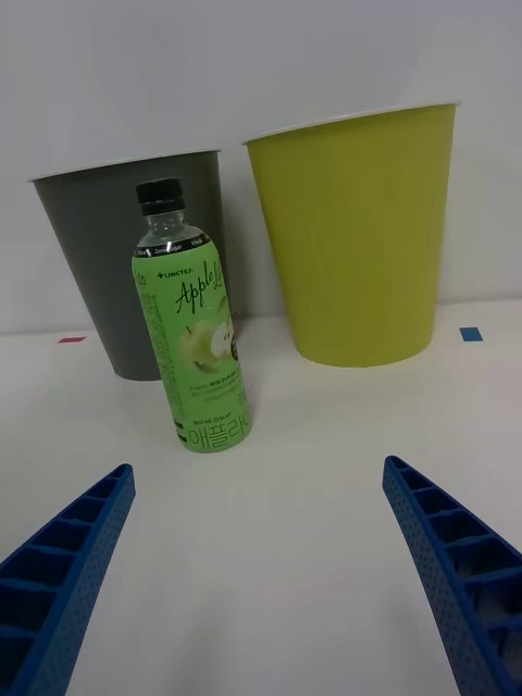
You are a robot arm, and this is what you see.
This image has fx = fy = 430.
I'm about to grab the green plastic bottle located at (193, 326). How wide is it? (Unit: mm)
62 mm

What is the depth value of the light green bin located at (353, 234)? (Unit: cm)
38 cm

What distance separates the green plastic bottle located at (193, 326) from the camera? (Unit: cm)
30 cm

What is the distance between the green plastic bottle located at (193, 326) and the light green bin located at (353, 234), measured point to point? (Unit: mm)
175 mm

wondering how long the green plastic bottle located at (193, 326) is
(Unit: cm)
21 cm

